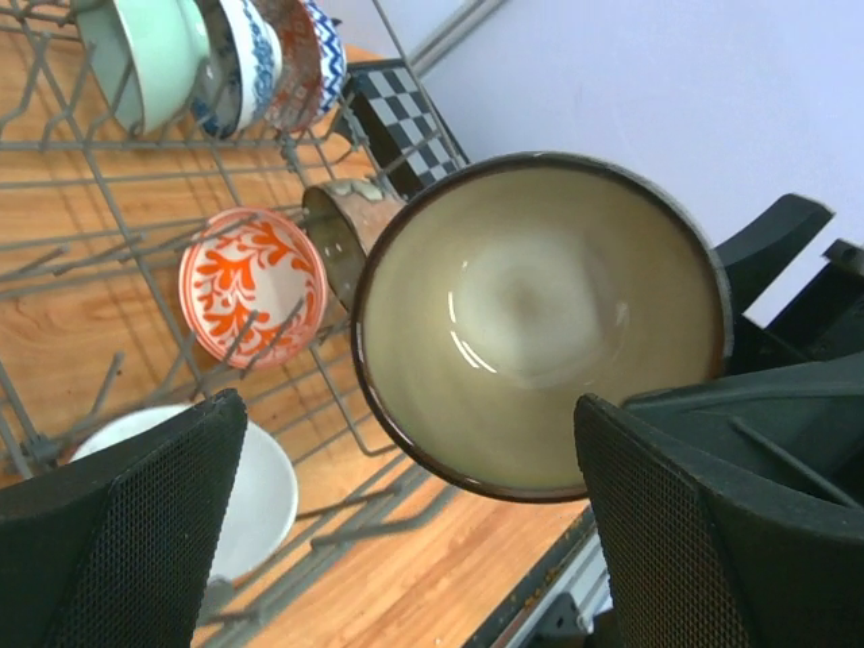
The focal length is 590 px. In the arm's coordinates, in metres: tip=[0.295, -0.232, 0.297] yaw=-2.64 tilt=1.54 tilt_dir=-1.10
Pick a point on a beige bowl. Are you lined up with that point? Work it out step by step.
Beige bowl: at (544, 296)
Where the gripper would land if lowered vertically: (46, 588)
Offset right in the image ≈ 0.039 m
Offset up in the image ≈ 0.047 m
Image right, in the arm's axes = (cos(yaw), sin(yaw)) = (cos(-2.64), sin(-2.64)) = (-0.877, -0.481)
Image up, in the arm's axes = (-sin(yaw), cos(yaw)) = (0.481, -0.877)
Move = offset right × image right + offset up × image up = 0.039 × (-0.877, -0.481) + 0.047 × (0.481, -0.877) = (-0.012, -0.060) m
Goal = tip + move = (0.295, -0.232) + (-0.012, -0.060) = (0.283, -0.292) m
Distance to move = √((-0.012)² + (-0.060)²) = 0.061 m
Lined up (within 0.02 m)? 0.061 ≥ 0.02, so no
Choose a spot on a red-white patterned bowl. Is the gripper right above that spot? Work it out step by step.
Red-white patterned bowl: at (250, 262)
Where the gripper would land if lowered vertically: (46, 588)
Offset right in the image ≈ 0.042 m
Offset up in the image ≈ 0.234 m
Image right, in the arm's axes = (cos(yaw), sin(yaw)) = (cos(-2.64), sin(-2.64)) = (-0.877, -0.481)
Image up, in the arm's axes = (-sin(yaw), cos(yaw)) = (0.481, -0.877)
Move = offset right × image right + offset up × image up = 0.042 × (-0.877, -0.481) + 0.234 × (0.481, -0.877) = (0.076, -0.225) m
Goal = tip + move = (0.295, -0.232) + (0.076, -0.225) = (0.371, -0.457) m
Distance to move = √(0.076² + (-0.225)²) = 0.237 m
Lined up (within 0.02 m)? 0.237 ≥ 0.02, so no
